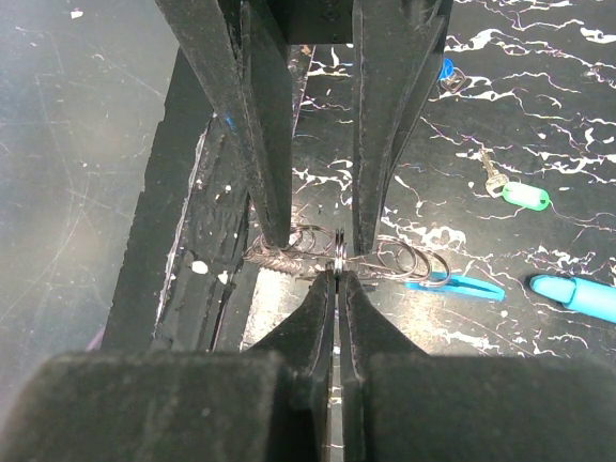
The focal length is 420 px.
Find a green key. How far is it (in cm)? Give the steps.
Position in the image: (524, 195)
Edges: (503, 189), (549, 202)
Apparent size = √((549 - 503)² + (202 - 189)²) = 48 px
Actual size ≈ 5.0 cm
Depth = focal length × actual size / apparent size = 420 × 5.0 / 48 = 43.8 cm
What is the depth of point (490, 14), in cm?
44.9
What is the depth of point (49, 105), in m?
0.47
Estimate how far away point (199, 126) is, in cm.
46.1
